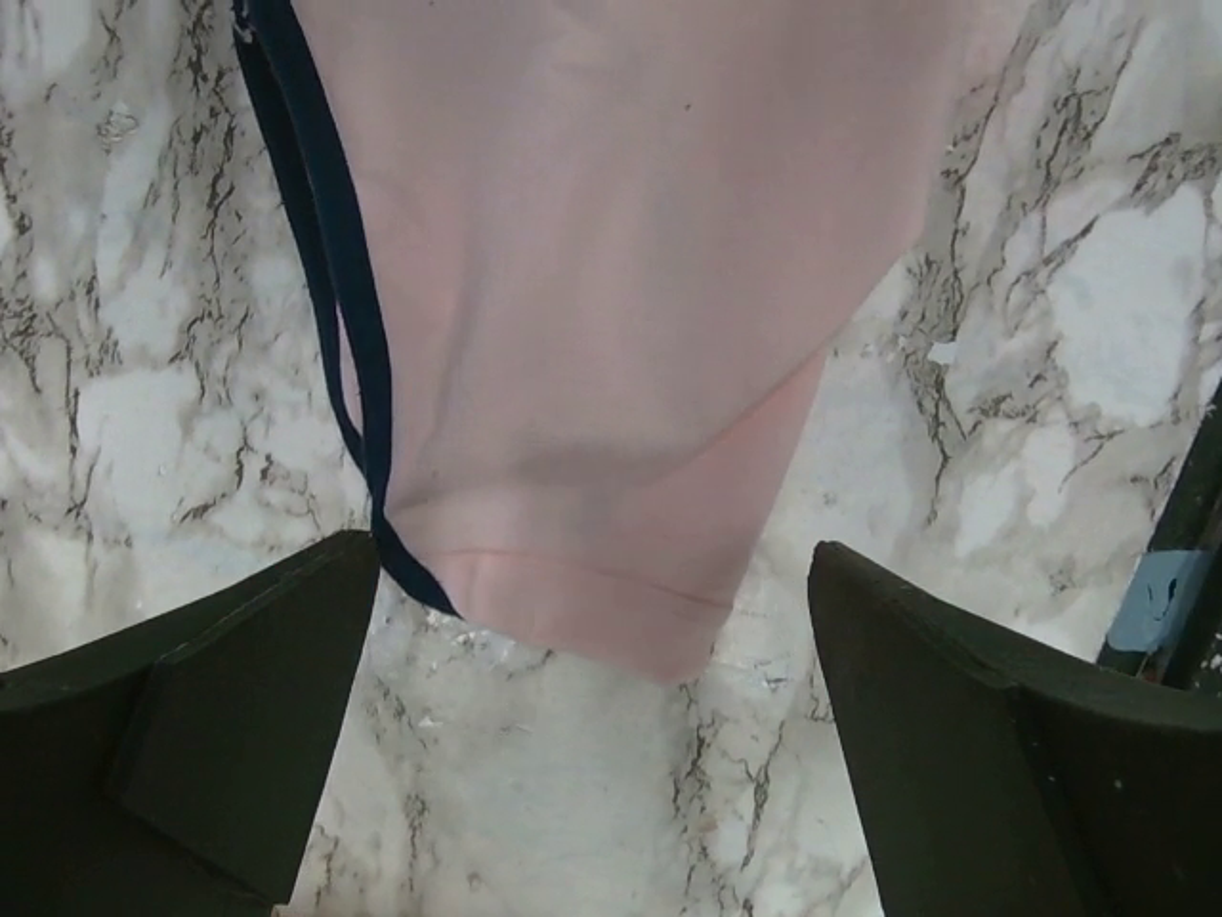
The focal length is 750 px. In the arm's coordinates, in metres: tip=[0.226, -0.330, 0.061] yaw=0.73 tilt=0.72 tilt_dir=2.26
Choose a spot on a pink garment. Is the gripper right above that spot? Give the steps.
Pink garment: pixel (634, 205)
Going straight down, the gripper lands at: (585, 521)
Error right in the picture ≈ 0.011 m
Error up in the picture ≈ 0.074 m
Picture right, in the arm's axes = (cos(yaw), sin(yaw)) = (cos(0.73), sin(0.73)) = (0.745, 0.667)
Picture up, in the arm's axes = (-sin(yaw), cos(yaw)) = (-0.667, 0.745)
Move = error right * picture right + error up * picture up = 0.011 * (0.745, 0.667) + 0.074 * (-0.667, 0.745) = (-0.041, 0.062) m
Target = tip + move = (0.226, -0.330) + (-0.041, 0.062) = (0.185, -0.268) m
Length of the move = sqrt((-0.041)^2 + 0.062^2) = 0.074 m
Lined up (within 0.02 m)? 0.074 >= 0.02, so no
